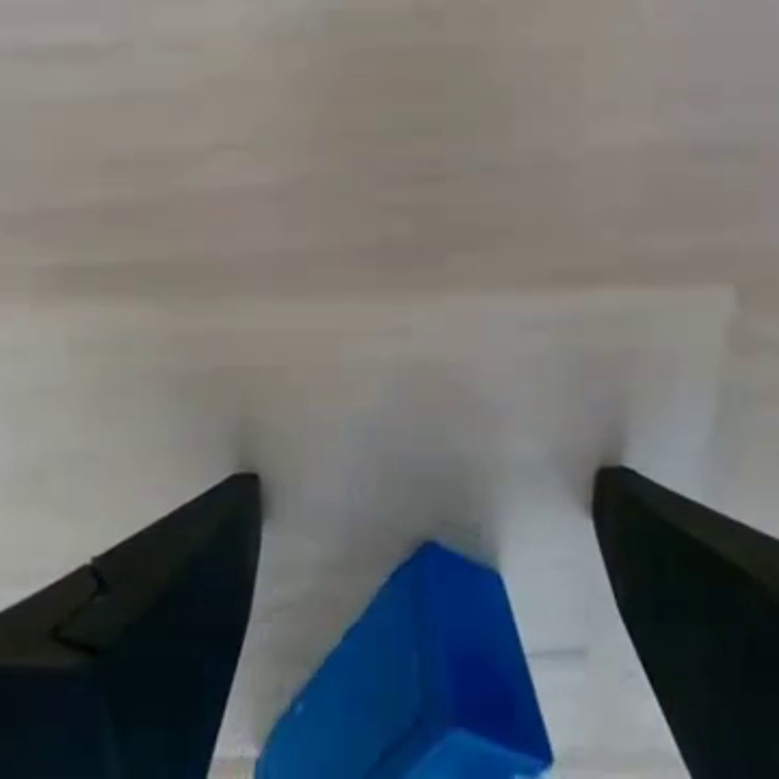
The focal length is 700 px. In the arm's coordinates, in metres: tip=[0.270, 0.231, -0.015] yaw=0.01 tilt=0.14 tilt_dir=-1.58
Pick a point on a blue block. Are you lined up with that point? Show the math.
Blue block: pixel (416, 706)
Spot straight below the gripper: (441, 501)
Gap right in the picture ~ -0.005 m
Gap up in the picture ~ -0.011 m
Picture right, in the arm's axes = (cos(yaw), sin(yaw)) = (cos(0.01), sin(0.01)) = (1.000, 0.010)
Picture up, in the arm's axes = (-sin(yaw), cos(yaw)) = (-0.010, 1.000)
Move = gap right * picture right + gap up * picture up = -0.005 * (1.000, 0.010) + (-0.011) * (-0.010, 1.000) = (-0.005, -0.011) m
Goal = tip + move = (0.270, 0.231) + (-0.005, -0.011) = (0.265, 0.220) m
Length of the move = sqrt((-0.005)**2 + (-0.011)**2) = 0.012 m
Lined up (within 0.02 m)? 0.012 < 0.02, so yes
